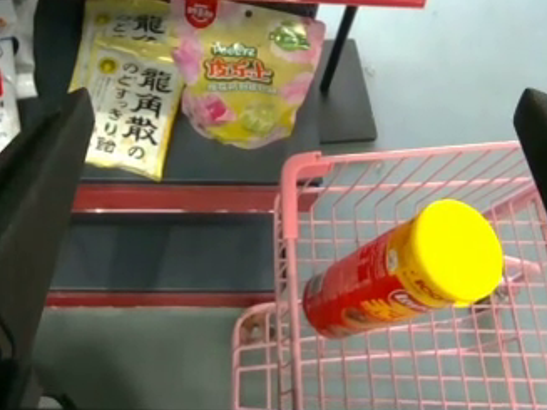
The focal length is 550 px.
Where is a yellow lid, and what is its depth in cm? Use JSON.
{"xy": [455, 250], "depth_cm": 36.7}
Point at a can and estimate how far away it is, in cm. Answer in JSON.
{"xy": [425, 268], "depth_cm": 35.7}
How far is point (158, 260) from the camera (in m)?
1.05
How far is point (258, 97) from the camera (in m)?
0.65
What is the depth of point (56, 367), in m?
1.06
